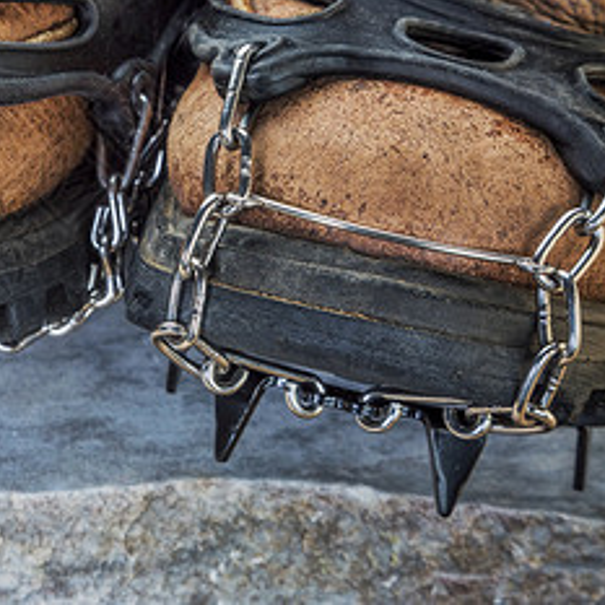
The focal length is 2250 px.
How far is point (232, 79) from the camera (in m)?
0.443
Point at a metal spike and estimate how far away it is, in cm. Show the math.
Pixel: (450, 463)
Edges: (437, 416), (450, 512)
Size in pixels = sqrt((450 - 437)^2 + (512 - 416)^2) = 97 px
Physical size ≈ 1.9 cm
Distance from the camera = focal length * physical size / size in pixels = 2250 * 1.9 / 97 = 44.1 cm
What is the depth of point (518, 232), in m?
0.431
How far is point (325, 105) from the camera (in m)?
0.446
